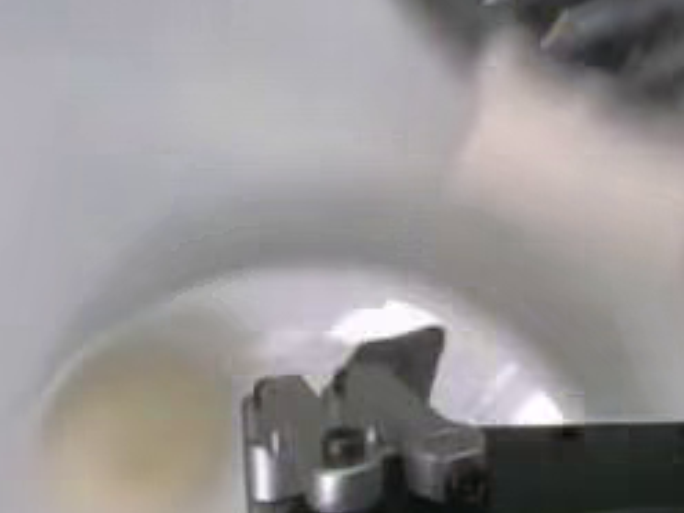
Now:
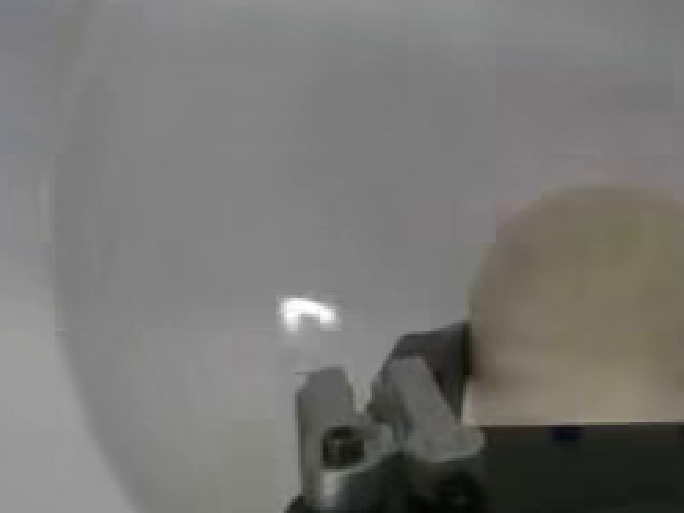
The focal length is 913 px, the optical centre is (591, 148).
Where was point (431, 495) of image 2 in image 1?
on the gripper
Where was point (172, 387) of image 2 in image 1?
out of view
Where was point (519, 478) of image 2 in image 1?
on the gripper
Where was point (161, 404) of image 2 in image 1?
out of view
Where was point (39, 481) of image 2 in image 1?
out of view
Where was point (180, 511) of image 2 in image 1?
out of view
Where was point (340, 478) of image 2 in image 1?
on the gripper
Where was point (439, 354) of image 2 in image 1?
on the gripper
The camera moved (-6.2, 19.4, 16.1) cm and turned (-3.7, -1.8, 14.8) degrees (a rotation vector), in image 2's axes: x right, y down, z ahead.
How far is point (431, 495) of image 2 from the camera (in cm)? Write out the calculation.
Match in image 1: it moves with the camera, so can't triangulate
Depth ≈ 14.9 cm
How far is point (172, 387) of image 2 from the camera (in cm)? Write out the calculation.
Match in image 1: out of view, so can't triangulate
Depth ≈ 29.0 cm
